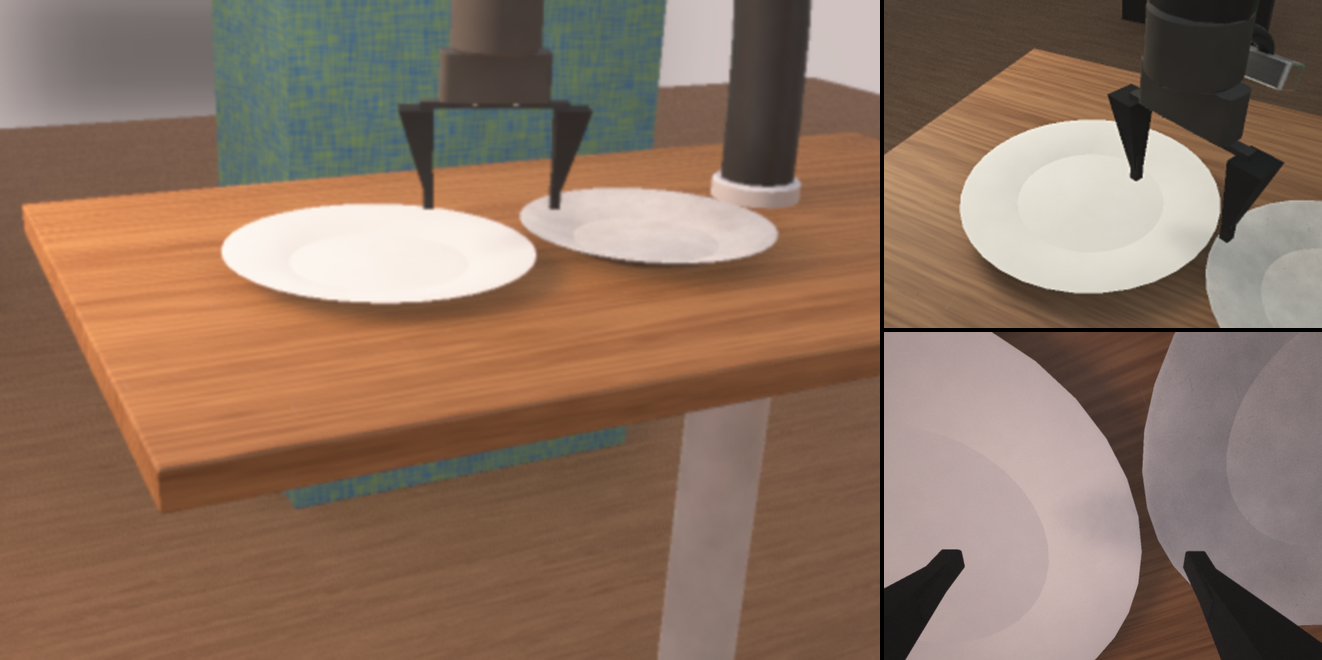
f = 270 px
Work out how far the surface at (1181, 393) is from the camera's viewpoint. In m, please.
Answer: approximately 0.124 m
What distance is the surface at (894, 569) from the camera at in m?
Answer: approximately 0.170 m
From the camera, how far is the plate near (1003, 502) in m?
Answer: approximately 0.155 m
Estimate the camera's range to the surface at (1024, 531). In m, please.
Answer: approximately 0.162 m
